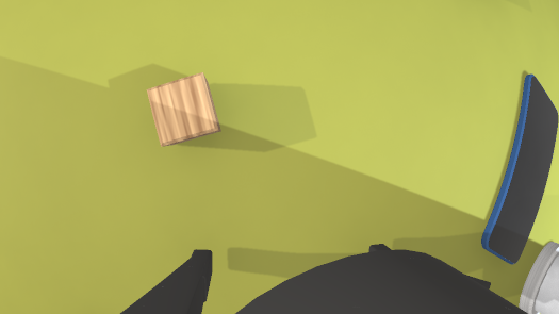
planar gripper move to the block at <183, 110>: 0.05 metres to the left / 0.08 metres up.
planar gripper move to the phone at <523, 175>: 0.20 metres to the right / 0.04 metres up.
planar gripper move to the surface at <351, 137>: 0.03 metres to the right / 0.06 metres up.
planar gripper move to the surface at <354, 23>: 0.04 metres to the right / 0.13 metres up.
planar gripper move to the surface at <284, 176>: 0.00 metres to the left / 0.04 metres up.
